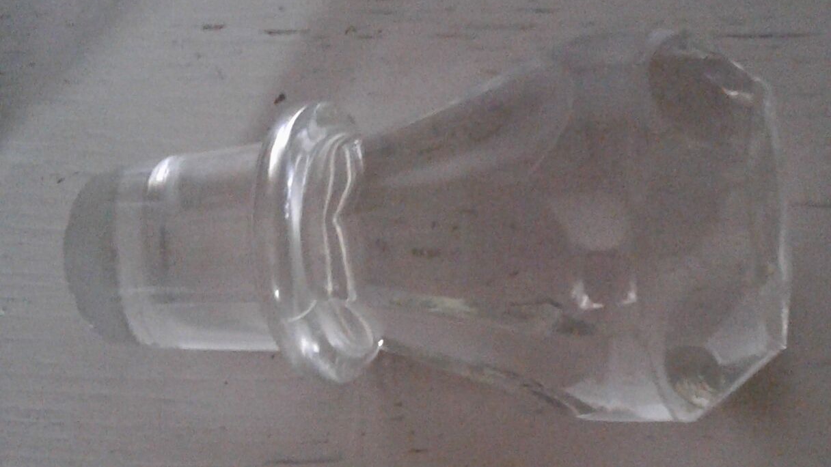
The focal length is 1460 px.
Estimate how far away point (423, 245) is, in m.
0.148
